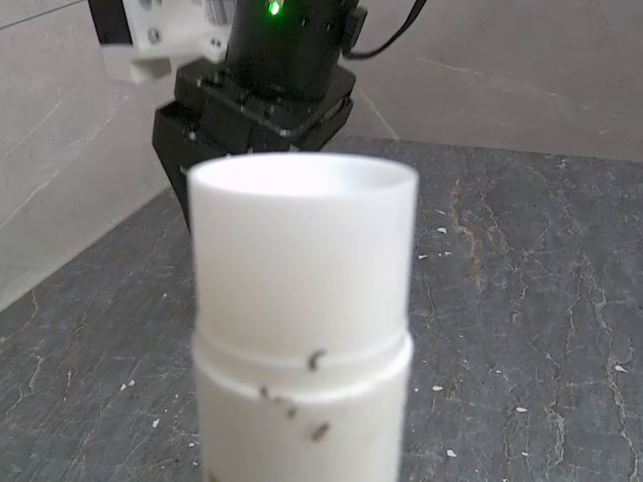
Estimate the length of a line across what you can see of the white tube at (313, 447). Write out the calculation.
Real size ≈ 2.1 cm
Opposite edges: (202, 447), (400, 447)
Size in pixels = 400 − 202 = 198 px
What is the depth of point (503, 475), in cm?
29.8
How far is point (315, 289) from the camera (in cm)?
4.3
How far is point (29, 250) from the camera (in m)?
0.564
